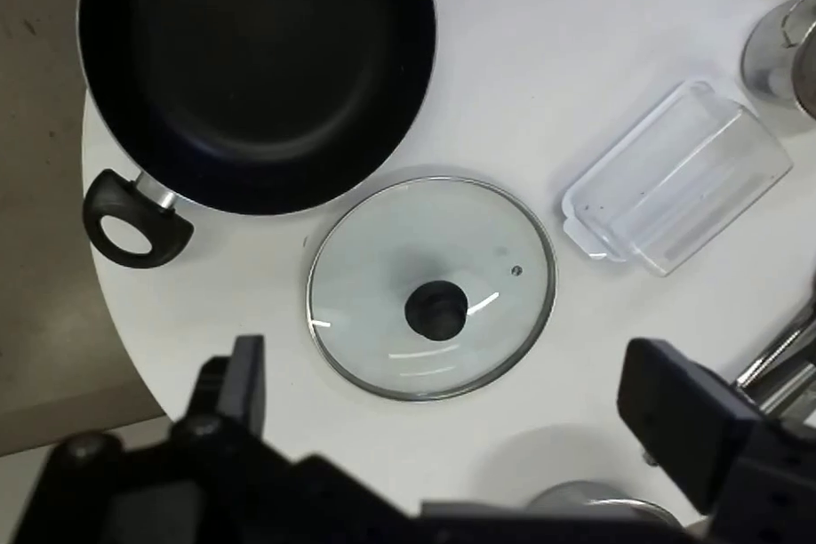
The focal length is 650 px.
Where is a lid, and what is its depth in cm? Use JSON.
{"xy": [370, 260], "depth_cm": 63.1}
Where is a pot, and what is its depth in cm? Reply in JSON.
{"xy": [254, 72], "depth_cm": 55.7}
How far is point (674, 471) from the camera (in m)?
0.14
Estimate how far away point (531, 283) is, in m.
0.65
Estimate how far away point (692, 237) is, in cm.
63.2
